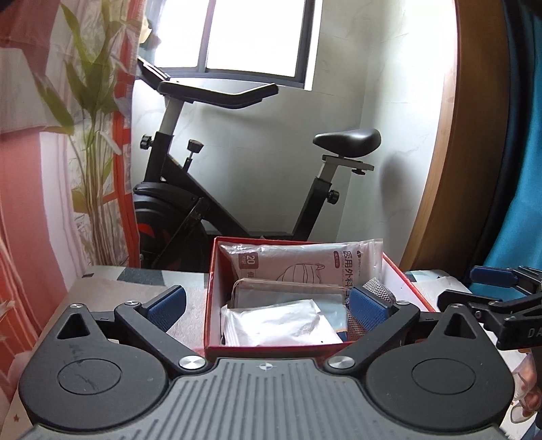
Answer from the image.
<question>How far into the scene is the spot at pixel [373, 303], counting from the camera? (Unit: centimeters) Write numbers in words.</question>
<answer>Eleven centimetres.</answer>
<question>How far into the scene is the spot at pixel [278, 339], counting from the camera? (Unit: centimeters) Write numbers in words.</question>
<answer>Thirty centimetres.</answer>
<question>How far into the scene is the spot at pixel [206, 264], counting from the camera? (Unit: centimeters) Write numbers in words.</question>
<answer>Ninety-six centimetres.</answer>
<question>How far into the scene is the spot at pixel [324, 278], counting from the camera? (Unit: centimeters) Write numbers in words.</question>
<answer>Forty-one centimetres.</answer>
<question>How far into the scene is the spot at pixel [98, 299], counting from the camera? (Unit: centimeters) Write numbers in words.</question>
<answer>Thirty-nine centimetres.</answer>
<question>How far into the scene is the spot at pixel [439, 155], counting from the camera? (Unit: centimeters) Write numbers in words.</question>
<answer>Fifty-nine centimetres.</answer>
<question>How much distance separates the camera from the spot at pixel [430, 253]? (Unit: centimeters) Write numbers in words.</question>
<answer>Sixty-nine centimetres.</answer>
